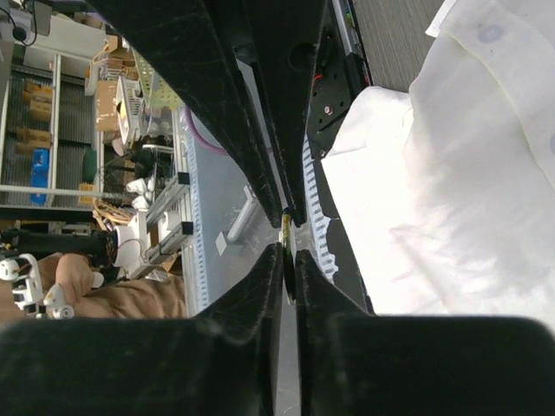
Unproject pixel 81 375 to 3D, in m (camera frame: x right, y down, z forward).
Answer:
(-0.016, 0.014, 0.032)

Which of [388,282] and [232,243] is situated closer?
[388,282]

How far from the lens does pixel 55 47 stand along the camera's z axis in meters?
3.609

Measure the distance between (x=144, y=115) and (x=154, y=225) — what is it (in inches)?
75.40

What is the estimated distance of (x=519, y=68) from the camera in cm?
18.2

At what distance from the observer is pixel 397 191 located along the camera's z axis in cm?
24.9

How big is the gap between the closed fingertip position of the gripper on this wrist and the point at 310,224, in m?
0.344

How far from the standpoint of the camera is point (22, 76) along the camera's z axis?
11.572ft

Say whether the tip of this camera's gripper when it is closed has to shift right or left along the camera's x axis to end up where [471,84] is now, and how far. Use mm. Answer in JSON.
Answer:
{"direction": "right", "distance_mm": 97}

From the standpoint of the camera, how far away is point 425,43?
362 millimetres

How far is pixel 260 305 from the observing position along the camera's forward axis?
85 millimetres

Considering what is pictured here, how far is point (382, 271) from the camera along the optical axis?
30.7 cm

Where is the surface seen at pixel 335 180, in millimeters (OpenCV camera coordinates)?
(67, -32, 433)

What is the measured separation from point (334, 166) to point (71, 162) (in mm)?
3763

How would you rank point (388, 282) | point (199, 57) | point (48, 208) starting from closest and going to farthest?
1. point (199, 57)
2. point (388, 282)
3. point (48, 208)

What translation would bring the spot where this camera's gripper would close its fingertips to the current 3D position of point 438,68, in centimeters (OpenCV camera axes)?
(8.3, -9.3, 4.9)

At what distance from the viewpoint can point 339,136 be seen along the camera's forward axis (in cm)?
43.6

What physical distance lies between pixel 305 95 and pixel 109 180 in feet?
11.310

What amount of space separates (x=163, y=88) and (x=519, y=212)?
79.1cm

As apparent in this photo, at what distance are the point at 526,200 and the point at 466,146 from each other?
65mm

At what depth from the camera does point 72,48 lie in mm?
3664

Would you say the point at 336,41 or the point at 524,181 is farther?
the point at 336,41

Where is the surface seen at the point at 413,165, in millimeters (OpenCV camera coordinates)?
(83, -26, 225)

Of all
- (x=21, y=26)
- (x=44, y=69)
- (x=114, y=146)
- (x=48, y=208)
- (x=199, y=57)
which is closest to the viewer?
(x=199, y=57)

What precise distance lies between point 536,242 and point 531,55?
130 mm

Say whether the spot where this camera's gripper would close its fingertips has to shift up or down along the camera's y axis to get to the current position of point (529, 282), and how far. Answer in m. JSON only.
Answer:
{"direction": "down", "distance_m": 0.037}
